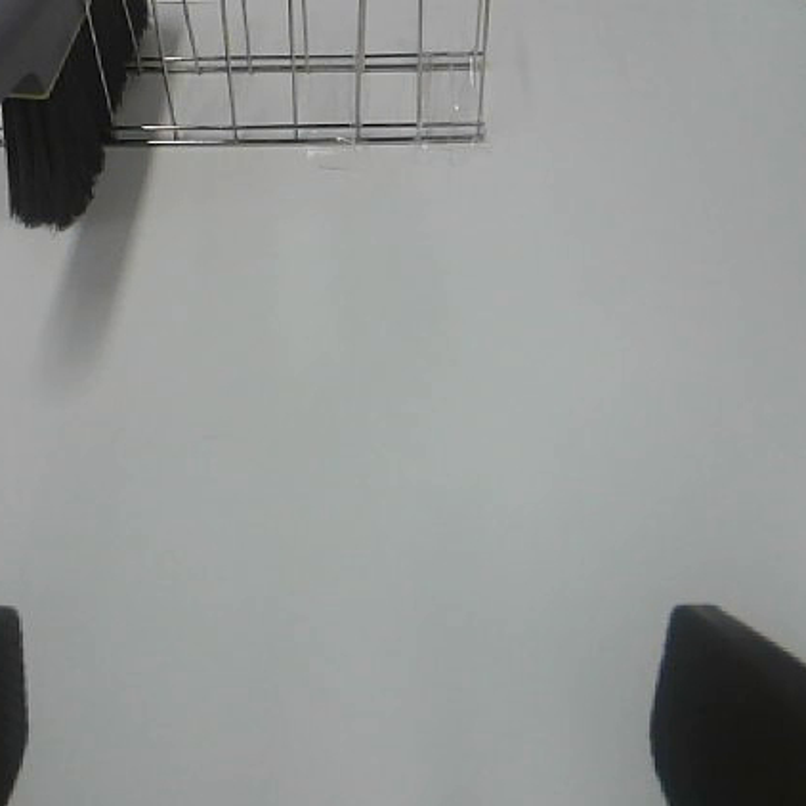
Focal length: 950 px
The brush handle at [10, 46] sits 41 cm from the gripper's fingertips.
